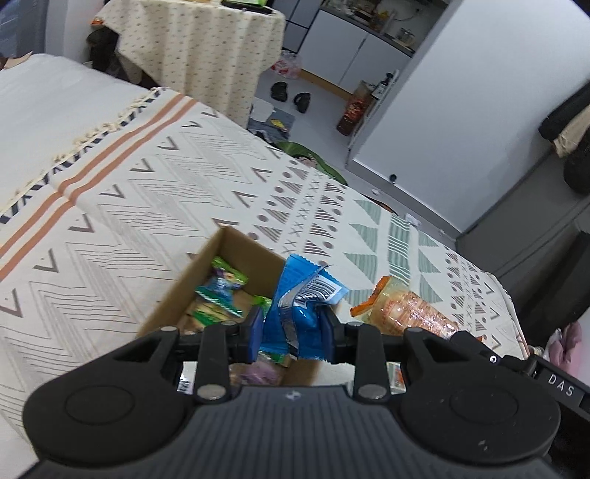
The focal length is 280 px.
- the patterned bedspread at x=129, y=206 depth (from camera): 362 mm
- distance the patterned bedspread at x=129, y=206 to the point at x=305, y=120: 1597 mm
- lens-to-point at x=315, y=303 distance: 139 mm
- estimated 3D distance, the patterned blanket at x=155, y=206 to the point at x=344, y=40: 2410 mm
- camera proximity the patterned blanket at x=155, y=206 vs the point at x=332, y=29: the patterned blanket at x=155, y=206
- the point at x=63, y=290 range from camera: 249 mm
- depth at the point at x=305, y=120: 1713 mm
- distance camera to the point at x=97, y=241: 310 mm
